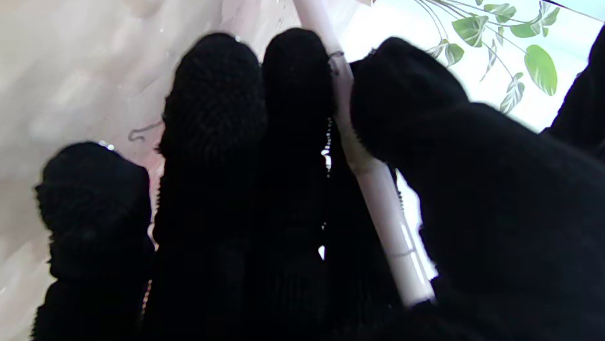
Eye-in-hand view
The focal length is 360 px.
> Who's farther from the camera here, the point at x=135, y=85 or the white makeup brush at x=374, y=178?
point at x=135, y=85
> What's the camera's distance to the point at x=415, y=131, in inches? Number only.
2.8
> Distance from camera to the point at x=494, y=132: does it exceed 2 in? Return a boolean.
true
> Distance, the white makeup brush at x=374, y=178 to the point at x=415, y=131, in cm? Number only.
3.5
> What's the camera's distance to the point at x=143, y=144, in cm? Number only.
15.7
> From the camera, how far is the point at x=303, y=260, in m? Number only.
0.099
